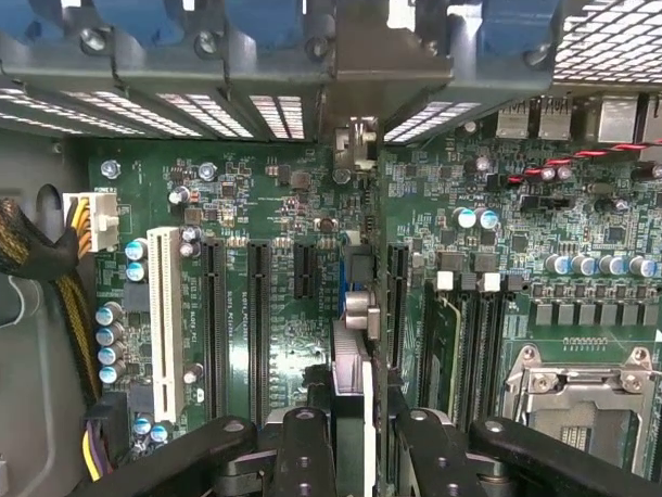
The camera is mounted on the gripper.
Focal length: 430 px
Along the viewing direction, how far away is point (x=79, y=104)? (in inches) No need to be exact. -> roughly 4 inches
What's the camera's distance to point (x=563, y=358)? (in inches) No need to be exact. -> roughly 8 inches
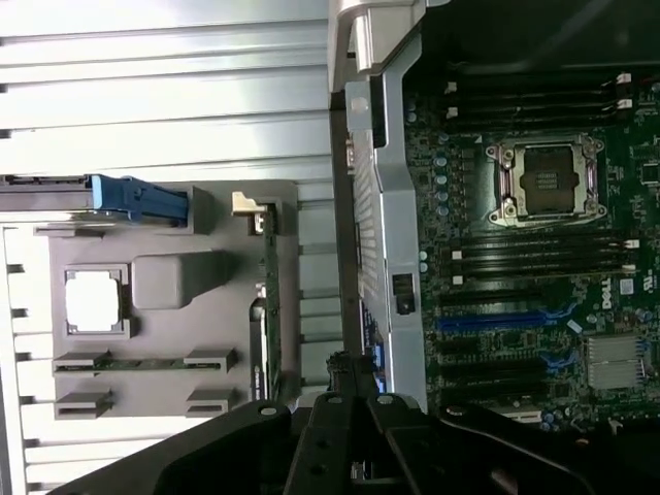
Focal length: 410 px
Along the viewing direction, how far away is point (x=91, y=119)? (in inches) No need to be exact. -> roughly 14 inches
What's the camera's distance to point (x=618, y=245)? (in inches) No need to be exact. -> roughly 13 inches
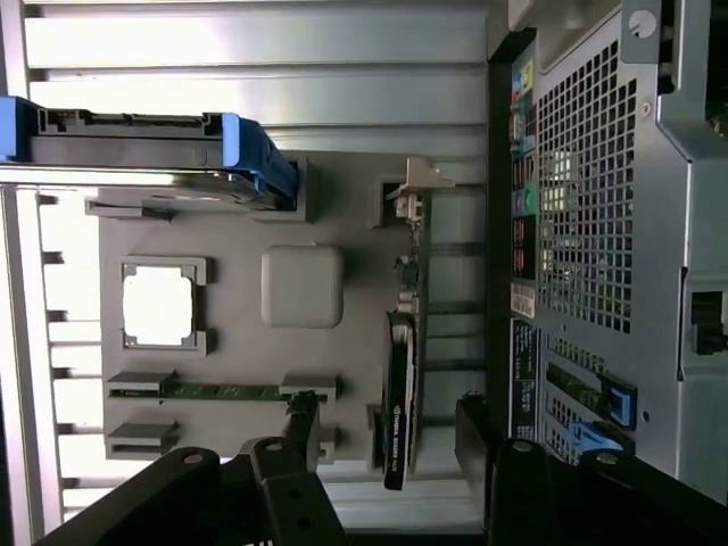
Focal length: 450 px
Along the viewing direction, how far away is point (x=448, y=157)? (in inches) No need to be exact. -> roughly 12 inches
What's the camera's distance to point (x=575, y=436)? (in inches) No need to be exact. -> roughly 7 inches
